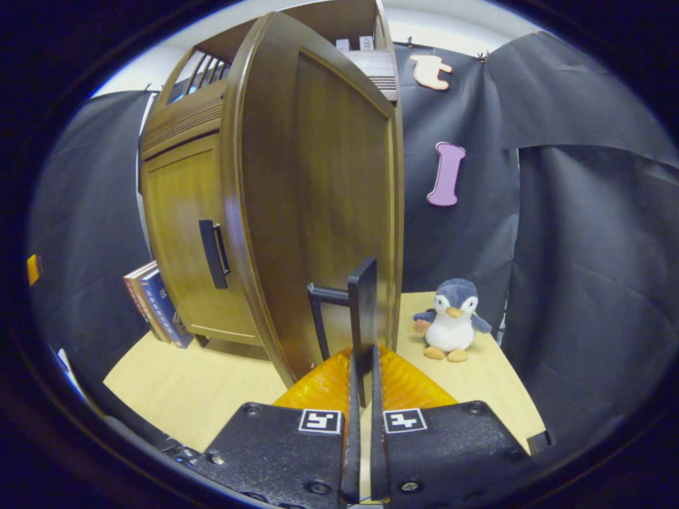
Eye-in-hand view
please estimate depth for the surface at 271,162
Report lengths in centimeters. Round it.
Close to 10 cm.
How far away from the viewer does the surface at 244,172 sit in centimeters? Round it.
I'd say 9 cm.
Looking at this photo, what's the depth of the plush penguin located at 452,319 in centimeters? Round it.
28 cm from the camera.
Who's farther from the camera here, the surface at 308,99 or the surface at 431,226?
The surface at 431,226 is deeper.
Can you measure the plush penguin located at 452,319 to the surface at 244,172 in centimeters? Round it.
The distance is about 32 cm.
The surface at 541,357 vs the surface at 329,401: is the first one nearer the camera?
no
Say the depth of the surface at 252,180. Report lengths in centimeters. Round it.
Depth: 9 cm.
Judging from the image, how far is the surface at 431,226 from the surface at 329,401 in centimeters? Round it.
About 64 cm apart.
